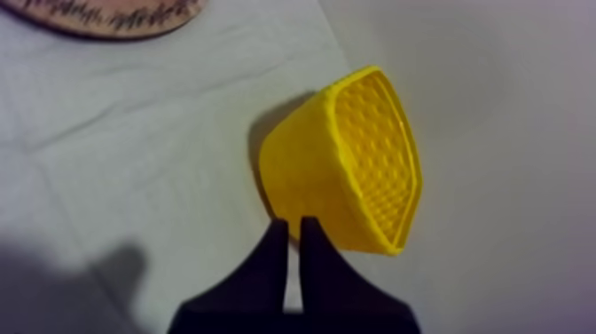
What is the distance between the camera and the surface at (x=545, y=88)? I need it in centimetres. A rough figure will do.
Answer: 48 cm.
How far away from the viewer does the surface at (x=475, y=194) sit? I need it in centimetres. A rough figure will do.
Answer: 60 cm.
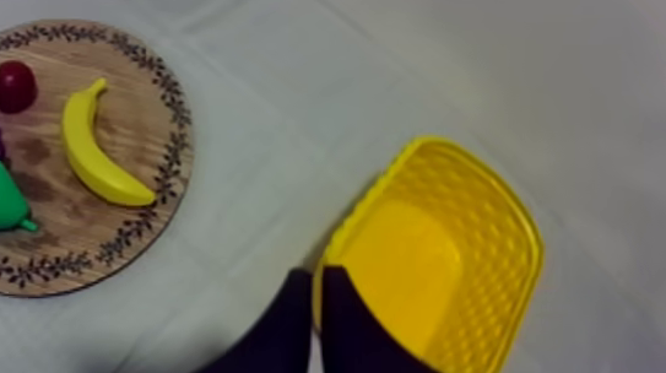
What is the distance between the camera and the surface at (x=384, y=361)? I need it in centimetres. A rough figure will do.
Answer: 8 cm.
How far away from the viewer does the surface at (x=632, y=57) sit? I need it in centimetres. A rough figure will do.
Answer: 43 cm.
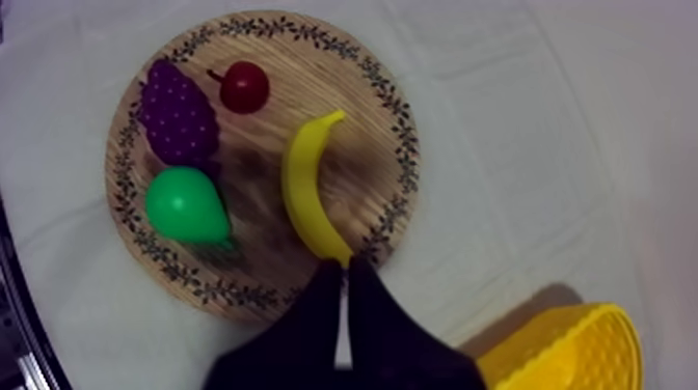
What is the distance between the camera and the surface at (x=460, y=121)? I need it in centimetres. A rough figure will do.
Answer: 42 cm.
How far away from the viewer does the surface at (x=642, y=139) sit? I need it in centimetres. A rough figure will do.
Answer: 41 cm.
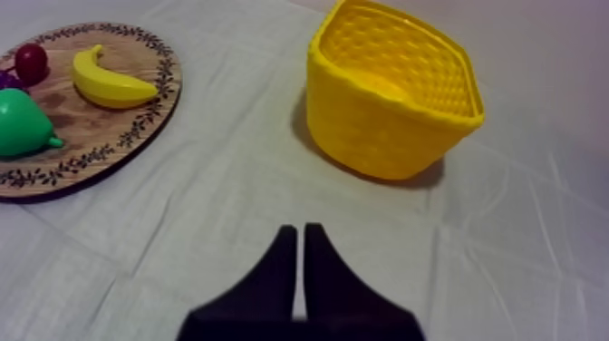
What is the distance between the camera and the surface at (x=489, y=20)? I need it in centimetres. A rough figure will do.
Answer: 52 cm.
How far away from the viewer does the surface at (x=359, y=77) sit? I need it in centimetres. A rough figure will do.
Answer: 47 cm.
